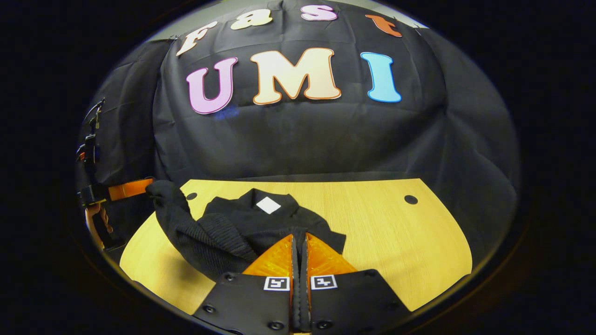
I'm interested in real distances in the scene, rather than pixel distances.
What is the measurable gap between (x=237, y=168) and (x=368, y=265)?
2.190 ft

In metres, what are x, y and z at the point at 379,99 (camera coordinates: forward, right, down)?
(0.480, 0.353, -0.390)

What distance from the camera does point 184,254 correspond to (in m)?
0.127

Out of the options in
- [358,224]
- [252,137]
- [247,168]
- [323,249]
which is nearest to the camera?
[323,249]

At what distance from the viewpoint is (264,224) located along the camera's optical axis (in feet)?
1.121

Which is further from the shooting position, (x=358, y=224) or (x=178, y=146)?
(x=178, y=146)

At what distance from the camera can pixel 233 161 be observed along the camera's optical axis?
671 mm

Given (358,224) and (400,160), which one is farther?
(400,160)

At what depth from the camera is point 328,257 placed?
0.098 metres

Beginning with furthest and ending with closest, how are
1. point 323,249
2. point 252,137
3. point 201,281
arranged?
point 252,137 > point 201,281 > point 323,249

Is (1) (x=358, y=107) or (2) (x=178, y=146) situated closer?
(1) (x=358, y=107)

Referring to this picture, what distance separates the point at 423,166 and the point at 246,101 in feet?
3.137

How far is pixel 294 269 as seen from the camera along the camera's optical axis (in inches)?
3.36

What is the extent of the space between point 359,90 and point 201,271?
2.418ft

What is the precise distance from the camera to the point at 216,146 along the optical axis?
636mm

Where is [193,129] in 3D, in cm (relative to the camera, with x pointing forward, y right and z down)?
(58.6, -49.7, -29.5)

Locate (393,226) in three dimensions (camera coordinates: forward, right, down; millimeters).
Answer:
(318, 251, 129)

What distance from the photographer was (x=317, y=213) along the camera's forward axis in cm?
41.1

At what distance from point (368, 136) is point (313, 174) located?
311mm

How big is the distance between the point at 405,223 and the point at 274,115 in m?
0.613

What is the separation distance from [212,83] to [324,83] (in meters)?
0.481

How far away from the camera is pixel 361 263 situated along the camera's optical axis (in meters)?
0.250

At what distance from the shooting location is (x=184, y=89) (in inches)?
18.17
